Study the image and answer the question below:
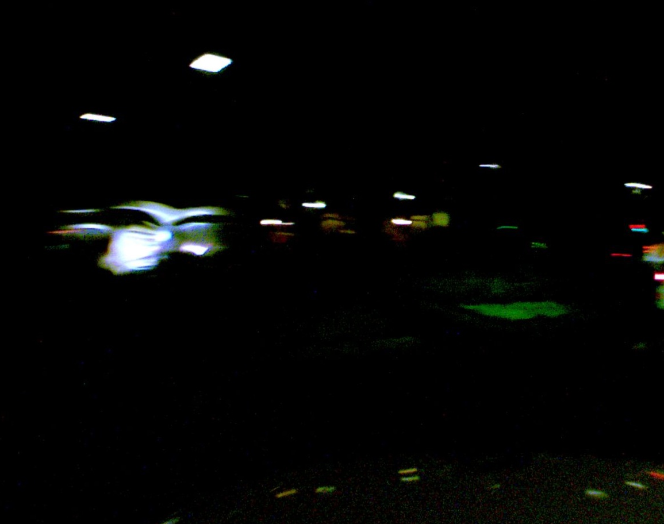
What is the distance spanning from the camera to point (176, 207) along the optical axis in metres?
24.0

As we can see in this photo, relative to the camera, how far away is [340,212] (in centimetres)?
6258

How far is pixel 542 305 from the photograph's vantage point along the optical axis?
10138 mm

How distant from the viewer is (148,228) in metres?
23.3

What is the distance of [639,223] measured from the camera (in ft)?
117

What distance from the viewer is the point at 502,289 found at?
39.9ft

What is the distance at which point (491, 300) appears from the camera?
39.1 ft

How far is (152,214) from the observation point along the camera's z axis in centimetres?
2344

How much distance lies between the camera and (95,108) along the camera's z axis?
34.9ft
